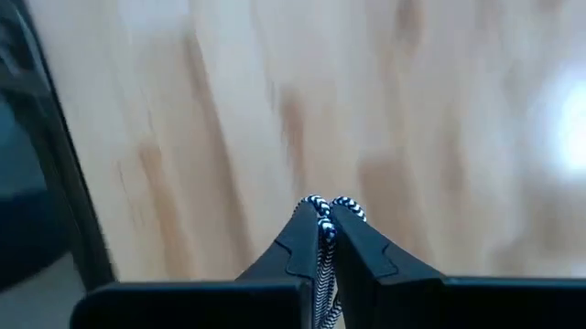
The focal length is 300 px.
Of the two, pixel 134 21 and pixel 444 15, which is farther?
pixel 444 15

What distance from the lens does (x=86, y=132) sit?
194mm

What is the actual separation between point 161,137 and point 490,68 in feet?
0.847

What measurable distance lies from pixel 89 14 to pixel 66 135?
0.080 meters

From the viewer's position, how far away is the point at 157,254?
20.9cm

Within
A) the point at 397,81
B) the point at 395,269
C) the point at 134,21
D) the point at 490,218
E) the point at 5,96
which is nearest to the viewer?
the point at 395,269

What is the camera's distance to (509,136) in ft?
0.810

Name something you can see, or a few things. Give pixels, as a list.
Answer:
- black-and-white braided USB cable (320, 260)

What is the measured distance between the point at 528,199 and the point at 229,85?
0.266 m

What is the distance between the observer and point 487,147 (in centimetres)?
24.4

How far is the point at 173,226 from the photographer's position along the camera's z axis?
0.209 metres

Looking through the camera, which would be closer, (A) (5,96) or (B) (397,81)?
(A) (5,96)

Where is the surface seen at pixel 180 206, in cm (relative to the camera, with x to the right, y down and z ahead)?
(-8.3, 2.9, 20.8)

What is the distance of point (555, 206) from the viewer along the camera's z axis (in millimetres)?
260

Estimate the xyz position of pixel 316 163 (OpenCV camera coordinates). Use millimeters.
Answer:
(13, -1, 222)

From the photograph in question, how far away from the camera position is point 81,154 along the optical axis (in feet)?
0.640

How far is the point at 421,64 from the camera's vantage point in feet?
0.751

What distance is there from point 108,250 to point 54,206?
4.5 centimetres
